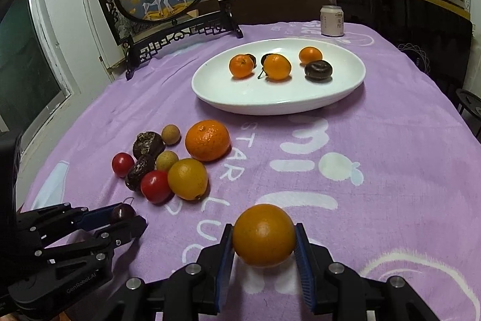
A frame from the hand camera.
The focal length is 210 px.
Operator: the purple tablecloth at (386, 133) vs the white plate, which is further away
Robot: the white plate
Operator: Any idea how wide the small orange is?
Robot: 3.3 cm
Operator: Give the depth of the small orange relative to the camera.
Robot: 10.2 cm
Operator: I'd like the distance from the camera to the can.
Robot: 40.8 cm
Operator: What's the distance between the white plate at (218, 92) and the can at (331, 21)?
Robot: 39.7 cm
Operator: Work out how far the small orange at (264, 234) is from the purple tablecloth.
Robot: 17.9 cm
